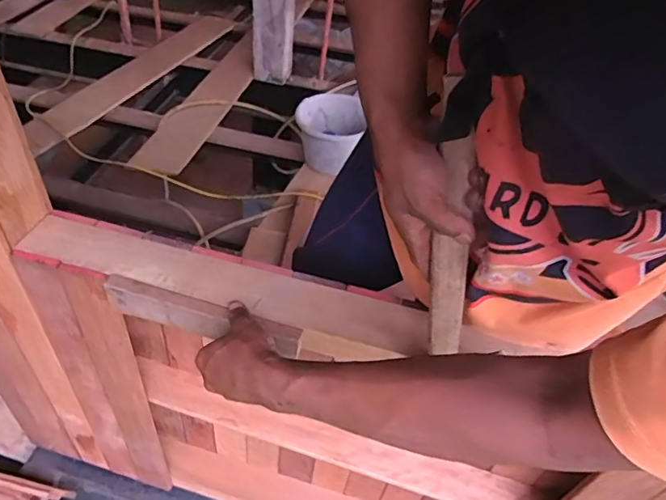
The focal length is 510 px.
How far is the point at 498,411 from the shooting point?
1.128ft

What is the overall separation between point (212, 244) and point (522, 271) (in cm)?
121.5

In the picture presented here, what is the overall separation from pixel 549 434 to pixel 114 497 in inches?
44.69

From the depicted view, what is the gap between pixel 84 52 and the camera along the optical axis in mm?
2411

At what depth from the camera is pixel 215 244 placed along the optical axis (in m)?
1.538

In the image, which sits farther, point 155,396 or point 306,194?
point 306,194

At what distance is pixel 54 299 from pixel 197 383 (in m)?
0.272

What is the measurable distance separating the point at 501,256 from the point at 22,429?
0.987 m

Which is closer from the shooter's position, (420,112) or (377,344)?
(420,112)

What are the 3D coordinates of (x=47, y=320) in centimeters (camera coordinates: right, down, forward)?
(-39.1, 9.7, 67.4)

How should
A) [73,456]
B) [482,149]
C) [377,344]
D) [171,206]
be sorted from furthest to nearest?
1. [171,206]
2. [73,456]
3. [377,344]
4. [482,149]

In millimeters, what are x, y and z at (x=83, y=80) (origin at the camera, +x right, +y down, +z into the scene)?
(-1240, -843, 2461)

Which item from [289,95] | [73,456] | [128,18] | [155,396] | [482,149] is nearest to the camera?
[482,149]

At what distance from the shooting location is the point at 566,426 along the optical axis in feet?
1.053

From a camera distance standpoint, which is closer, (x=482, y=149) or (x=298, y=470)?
(x=482, y=149)

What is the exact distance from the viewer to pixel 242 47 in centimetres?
237.6

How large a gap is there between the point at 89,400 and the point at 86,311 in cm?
26.4

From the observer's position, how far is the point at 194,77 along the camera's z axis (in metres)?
2.355

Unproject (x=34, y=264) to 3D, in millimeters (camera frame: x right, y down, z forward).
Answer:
(-361, 17, 594)

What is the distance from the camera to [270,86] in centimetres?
223.2

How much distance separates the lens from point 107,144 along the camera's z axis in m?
1.917

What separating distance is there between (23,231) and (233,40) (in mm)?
2244

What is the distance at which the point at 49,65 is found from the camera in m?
2.413
